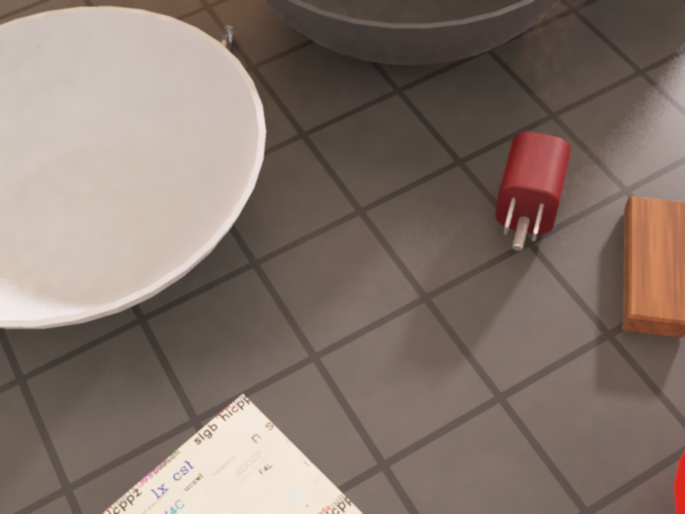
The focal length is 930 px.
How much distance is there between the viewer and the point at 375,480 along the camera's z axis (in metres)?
0.373

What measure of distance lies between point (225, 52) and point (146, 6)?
0.400 ft

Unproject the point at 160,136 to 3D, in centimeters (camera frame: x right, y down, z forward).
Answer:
(-9.2, -6.1, 47.1)

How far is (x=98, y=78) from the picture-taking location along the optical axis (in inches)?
18.73

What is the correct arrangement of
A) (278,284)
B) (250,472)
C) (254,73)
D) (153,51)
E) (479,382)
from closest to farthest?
(250,472), (479,382), (278,284), (153,51), (254,73)

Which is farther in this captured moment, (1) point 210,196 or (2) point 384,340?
(1) point 210,196

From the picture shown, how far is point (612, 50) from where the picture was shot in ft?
1.643

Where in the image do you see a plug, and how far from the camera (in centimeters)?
[532, 185], 41.1 centimeters

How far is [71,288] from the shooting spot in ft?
1.395

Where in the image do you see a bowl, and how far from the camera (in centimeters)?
[116,158], 46.9 centimeters

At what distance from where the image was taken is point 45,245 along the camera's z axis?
0.441 m

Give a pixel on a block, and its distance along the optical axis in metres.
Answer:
[654,266], 0.408 metres

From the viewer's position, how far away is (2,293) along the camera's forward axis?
41.7cm

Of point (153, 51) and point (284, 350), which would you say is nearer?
point (284, 350)

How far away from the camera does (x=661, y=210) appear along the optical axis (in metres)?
0.425

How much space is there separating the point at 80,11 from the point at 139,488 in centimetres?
24.3

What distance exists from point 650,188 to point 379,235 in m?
0.133

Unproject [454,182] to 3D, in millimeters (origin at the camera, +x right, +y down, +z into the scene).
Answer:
(55, -37, 456)

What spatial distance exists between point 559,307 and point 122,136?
0.767ft

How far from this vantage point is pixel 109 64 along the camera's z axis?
474 millimetres
